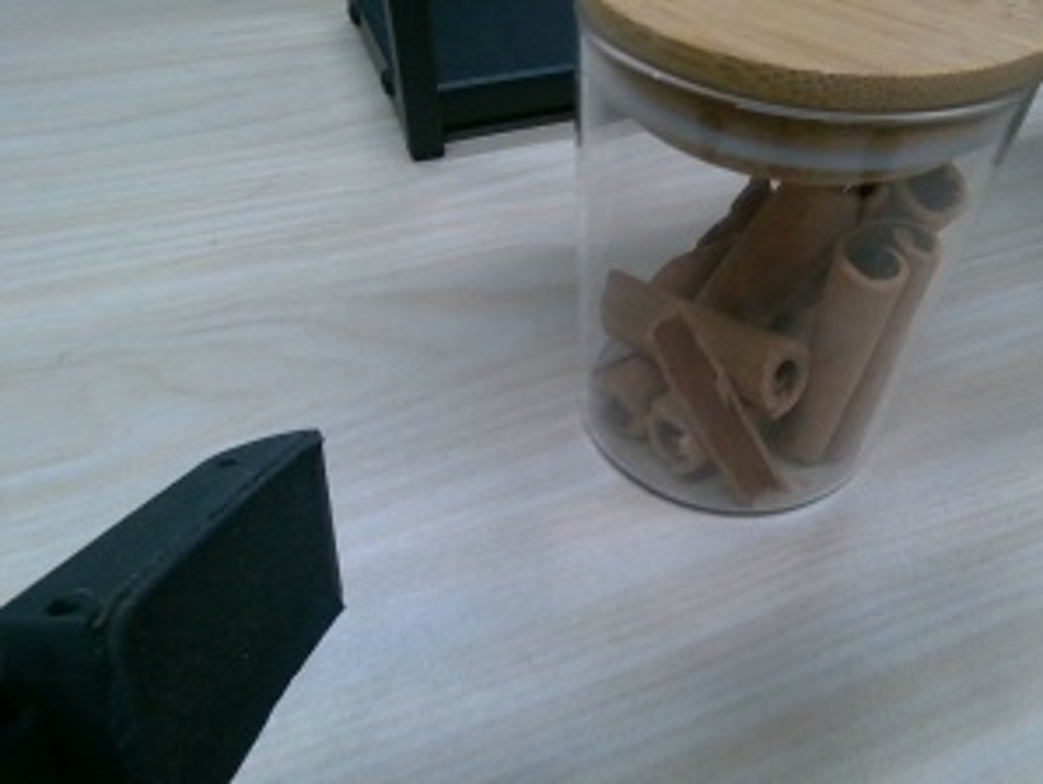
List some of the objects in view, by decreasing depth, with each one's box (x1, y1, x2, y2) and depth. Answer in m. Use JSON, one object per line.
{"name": "cinnamon stick", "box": [648, 396, 710, 480], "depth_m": 0.138}
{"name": "cinnamon stick", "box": [592, 354, 665, 438], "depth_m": 0.137}
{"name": "cinnamon stick", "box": [651, 312, 784, 504], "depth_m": 0.130}
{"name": "cinnamon stick", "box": [602, 273, 808, 420], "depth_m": 0.122}
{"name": "cinnamon stick", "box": [648, 238, 735, 301], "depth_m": 0.114}
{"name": "cinnamon stick", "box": [780, 224, 914, 462], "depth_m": 0.108}
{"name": "cinnamon stick", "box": [826, 224, 942, 458], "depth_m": 0.107}
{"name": "cinnamon stick", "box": [696, 182, 864, 326], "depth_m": 0.103}
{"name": "cinnamon stick", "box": [882, 164, 966, 231], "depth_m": 0.100}
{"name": "cinnamon stick", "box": [696, 178, 774, 248], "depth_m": 0.099}
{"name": "cinnamon stick", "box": [847, 182, 896, 220], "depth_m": 0.098}

